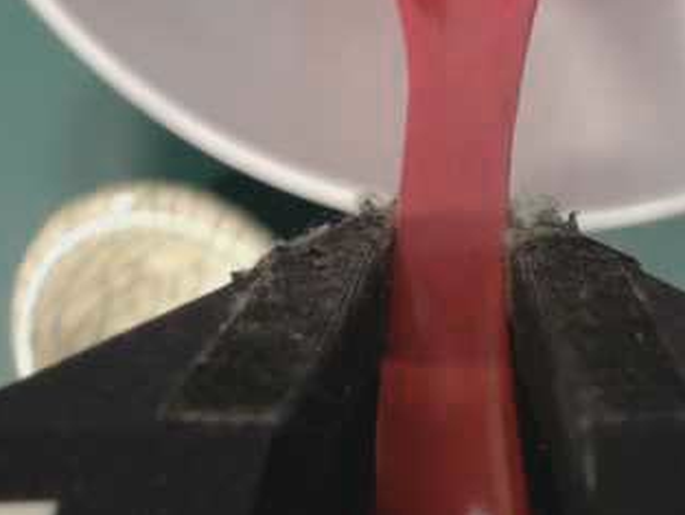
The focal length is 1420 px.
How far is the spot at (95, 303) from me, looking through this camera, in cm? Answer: The depth is 27.0 cm.
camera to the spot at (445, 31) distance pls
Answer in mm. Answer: The depth is 162 mm.
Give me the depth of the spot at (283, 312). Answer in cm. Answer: It's roughly 11.7 cm from the lens.
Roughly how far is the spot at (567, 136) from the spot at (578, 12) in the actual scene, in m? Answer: approx 0.022 m
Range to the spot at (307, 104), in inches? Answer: Approximately 7.6 in.
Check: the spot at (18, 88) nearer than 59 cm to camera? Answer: yes
